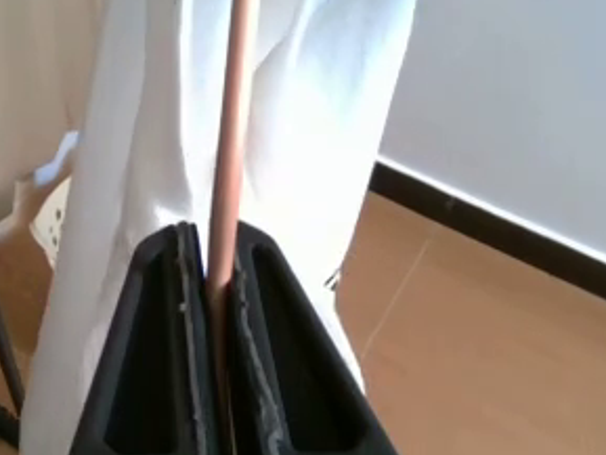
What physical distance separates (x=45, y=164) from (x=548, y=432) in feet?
3.428

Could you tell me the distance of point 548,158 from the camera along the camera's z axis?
129.4cm

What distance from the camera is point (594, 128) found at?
48.25 inches

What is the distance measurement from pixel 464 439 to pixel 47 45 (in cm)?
98.3

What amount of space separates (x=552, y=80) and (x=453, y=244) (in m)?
0.395

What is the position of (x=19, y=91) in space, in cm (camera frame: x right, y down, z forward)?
(-50.1, -24.7, 115.2)

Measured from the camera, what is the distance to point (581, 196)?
4.303 feet

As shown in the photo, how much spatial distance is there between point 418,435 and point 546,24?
2.221 ft

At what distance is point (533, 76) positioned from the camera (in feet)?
3.985

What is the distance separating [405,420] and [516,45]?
0.637 metres

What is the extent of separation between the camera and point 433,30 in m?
1.245

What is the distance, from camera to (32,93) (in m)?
1.185

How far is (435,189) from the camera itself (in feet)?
4.772

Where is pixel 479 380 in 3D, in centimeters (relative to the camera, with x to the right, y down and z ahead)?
(30.1, 27.2, 126.5)

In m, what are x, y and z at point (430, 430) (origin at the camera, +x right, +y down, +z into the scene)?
(0.209, 0.344, 1.186)

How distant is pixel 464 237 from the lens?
1494 mm

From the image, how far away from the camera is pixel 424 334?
132.2cm

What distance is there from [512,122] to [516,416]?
19.76 inches
